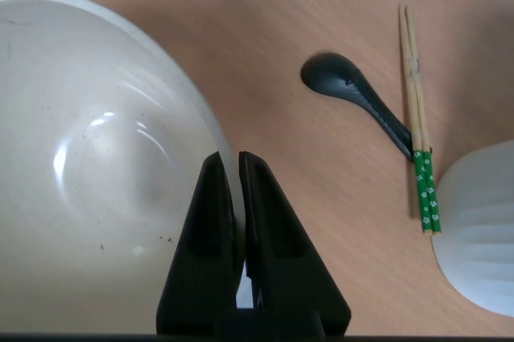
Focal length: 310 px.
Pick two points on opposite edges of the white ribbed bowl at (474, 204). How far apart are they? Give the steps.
Actual size ≈ 12.8 cm
Opposite edges: (474, 151), (474, 302)
Size in the image = 302 − 151 = 151 px
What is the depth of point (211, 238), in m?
0.082
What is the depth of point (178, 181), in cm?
16.0
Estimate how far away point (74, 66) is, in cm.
13.8
